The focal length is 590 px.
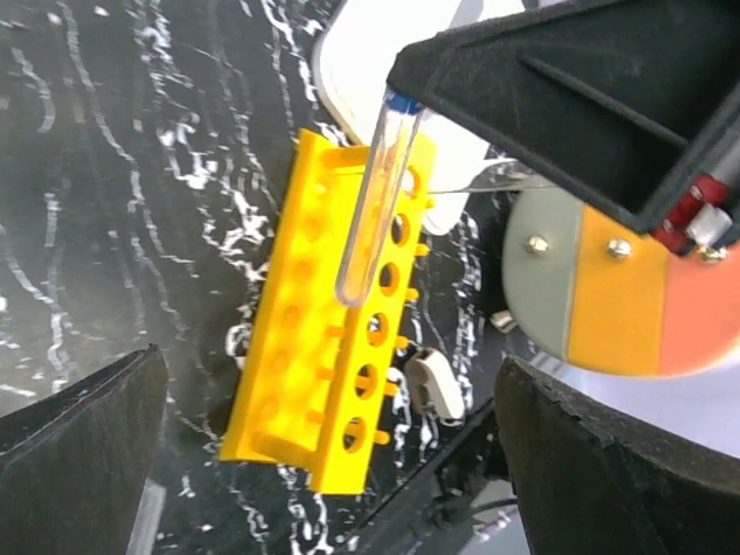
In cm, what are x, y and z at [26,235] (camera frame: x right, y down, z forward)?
(-17.1, -2.1, 28.4)

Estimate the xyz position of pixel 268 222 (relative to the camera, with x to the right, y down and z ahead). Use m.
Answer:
(-0.070, -0.038, 0.406)

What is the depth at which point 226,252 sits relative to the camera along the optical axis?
37.9 cm

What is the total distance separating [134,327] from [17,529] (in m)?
0.27

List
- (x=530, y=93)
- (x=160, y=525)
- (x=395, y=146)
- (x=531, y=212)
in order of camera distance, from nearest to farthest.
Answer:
(x=530, y=93) → (x=395, y=146) → (x=160, y=525) → (x=531, y=212)

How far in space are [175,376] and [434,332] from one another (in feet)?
0.93

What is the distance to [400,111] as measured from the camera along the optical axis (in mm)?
184

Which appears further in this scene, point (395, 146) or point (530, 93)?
point (395, 146)

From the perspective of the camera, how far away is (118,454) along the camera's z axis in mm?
113

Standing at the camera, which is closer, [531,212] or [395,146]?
[395,146]

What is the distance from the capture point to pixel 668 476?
72 millimetres

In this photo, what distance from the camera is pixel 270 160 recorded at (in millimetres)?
404

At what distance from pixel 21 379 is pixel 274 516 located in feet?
0.70

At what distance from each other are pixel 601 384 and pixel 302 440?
24.34 inches

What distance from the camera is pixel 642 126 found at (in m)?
0.16

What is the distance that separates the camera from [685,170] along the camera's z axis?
6.08 inches

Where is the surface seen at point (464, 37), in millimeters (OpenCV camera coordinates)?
(26, -67, 168)

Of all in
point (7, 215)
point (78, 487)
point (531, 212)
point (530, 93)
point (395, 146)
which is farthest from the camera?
point (531, 212)

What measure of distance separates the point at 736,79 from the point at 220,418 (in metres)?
0.33

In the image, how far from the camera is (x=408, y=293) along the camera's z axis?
39.7 centimetres

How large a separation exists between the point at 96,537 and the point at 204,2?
1.105ft

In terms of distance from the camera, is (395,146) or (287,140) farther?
(287,140)

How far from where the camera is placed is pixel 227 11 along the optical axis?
0.37m
